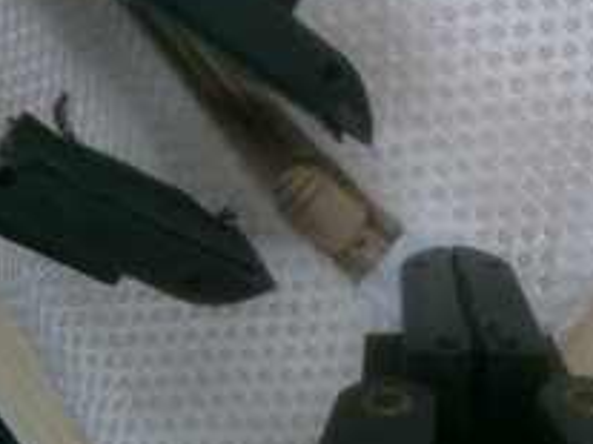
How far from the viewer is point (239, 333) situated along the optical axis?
0.117 meters

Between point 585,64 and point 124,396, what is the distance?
103 millimetres

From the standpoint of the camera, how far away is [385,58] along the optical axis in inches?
4.57

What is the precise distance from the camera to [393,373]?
7.6cm

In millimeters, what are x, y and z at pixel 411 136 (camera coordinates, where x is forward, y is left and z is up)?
(113, -21, 16)

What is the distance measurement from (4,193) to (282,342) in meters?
0.050

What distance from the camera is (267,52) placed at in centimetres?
9.4

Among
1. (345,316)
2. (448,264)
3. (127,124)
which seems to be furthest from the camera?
(127,124)

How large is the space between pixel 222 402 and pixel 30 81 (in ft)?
0.264

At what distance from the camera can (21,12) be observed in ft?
0.485

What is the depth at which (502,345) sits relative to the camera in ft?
0.223

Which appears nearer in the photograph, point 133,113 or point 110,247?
point 110,247

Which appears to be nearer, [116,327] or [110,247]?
[110,247]

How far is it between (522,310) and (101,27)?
10.6 centimetres

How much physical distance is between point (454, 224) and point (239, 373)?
0.156 feet

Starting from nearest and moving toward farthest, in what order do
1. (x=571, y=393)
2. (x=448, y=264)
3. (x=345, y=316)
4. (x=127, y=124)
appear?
(x=571, y=393), (x=448, y=264), (x=345, y=316), (x=127, y=124)

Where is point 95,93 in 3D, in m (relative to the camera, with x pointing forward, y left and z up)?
(0.137, 0.040, 0.026)

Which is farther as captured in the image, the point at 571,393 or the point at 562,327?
the point at 562,327

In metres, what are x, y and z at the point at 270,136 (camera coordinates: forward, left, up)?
(0.121, 0.004, 0.016)

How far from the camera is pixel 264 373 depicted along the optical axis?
0.374 feet

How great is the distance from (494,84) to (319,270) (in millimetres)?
46

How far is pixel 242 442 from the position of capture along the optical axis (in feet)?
0.366

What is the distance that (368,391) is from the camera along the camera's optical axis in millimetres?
68
